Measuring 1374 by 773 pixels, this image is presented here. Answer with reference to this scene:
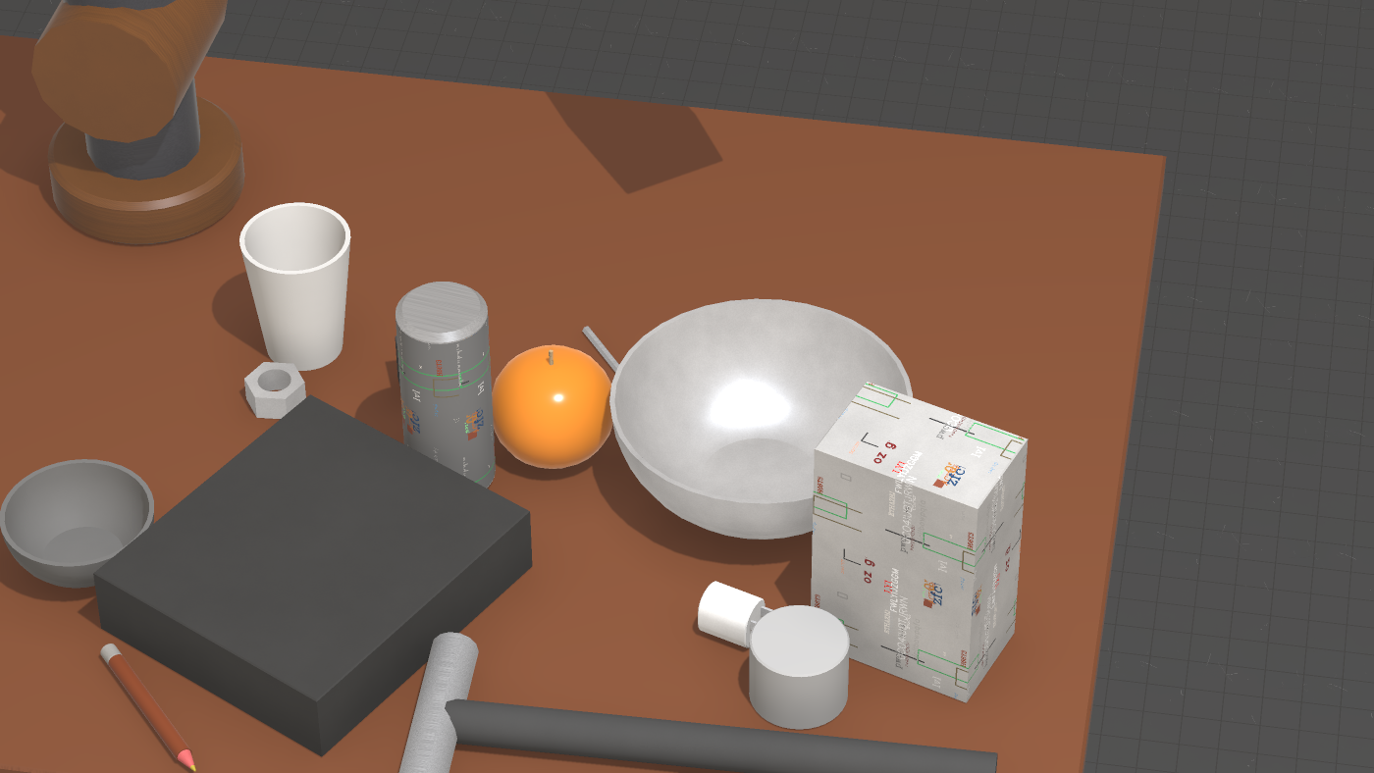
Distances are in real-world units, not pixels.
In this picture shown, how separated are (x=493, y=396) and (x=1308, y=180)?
151.8cm

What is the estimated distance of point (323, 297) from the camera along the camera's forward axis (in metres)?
2.491

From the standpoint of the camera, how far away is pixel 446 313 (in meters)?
2.369

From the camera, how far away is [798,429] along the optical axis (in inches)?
97.75

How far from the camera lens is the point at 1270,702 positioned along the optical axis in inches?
130.07

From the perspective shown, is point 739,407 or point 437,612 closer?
point 437,612

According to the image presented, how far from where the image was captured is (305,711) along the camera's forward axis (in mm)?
2279

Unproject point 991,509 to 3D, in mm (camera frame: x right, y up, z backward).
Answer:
(165, -67, -2245)

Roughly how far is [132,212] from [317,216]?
149 millimetres

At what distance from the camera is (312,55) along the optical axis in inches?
154.82

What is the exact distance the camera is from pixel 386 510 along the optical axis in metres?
2.376

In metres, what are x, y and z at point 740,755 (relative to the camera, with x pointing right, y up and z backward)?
(0.029, -0.203, -2.269)

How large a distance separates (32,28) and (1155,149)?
1.077 m

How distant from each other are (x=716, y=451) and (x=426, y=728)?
29.5 centimetres

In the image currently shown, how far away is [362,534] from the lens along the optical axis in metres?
2.361

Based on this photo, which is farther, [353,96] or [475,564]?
[353,96]

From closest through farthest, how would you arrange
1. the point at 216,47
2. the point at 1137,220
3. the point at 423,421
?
the point at 423,421
the point at 1137,220
the point at 216,47

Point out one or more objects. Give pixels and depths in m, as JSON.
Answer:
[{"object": "pen", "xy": [147, 705], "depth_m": 2.313}, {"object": "cylinder", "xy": [799, 667], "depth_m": 2.285}]
